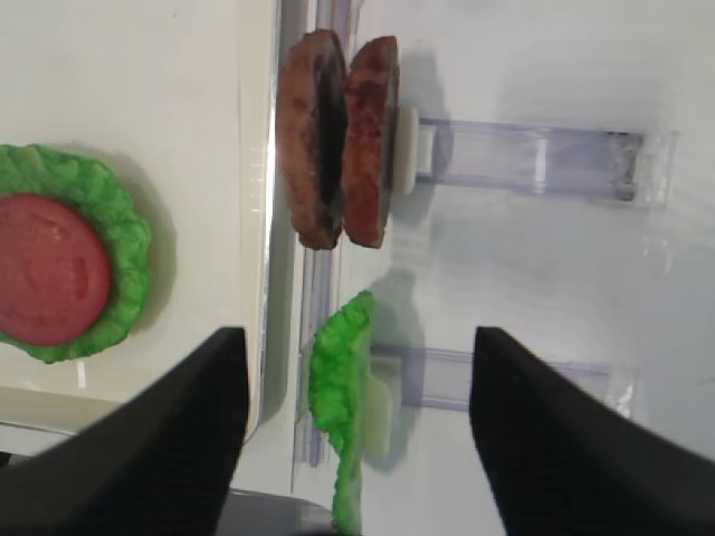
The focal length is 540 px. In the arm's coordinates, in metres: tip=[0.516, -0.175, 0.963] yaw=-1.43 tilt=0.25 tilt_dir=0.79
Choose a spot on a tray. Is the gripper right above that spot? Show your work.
Tray: pixel (132, 84)
Going straight down, the gripper lands at: (407, 238)
Gap right in the picture ≈ -0.151 m
Gap up in the picture ≈ 0.082 m
Picture right, in the arm's axes = (cos(yaw), sin(yaw)) = (cos(-1.43), sin(-1.43)) = (0.140, -0.990)
Picture up, in the arm's axes = (-sin(yaw), cos(yaw)) = (0.990, 0.140)
Move = gap right × picture right + gap up × picture up = -0.151 × (0.140, -0.990) + 0.082 × (0.990, 0.140) = (0.060, 0.161) m
Target = tip + move = (0.516, -0.175) + (0.060, 0.161) = (0.576, -0.014) m
Length of the move = √(0.060² + 0.161²) = 0.172 m
Lined up (within 0.02 m)? 0.172 ≥ 0.02, so no
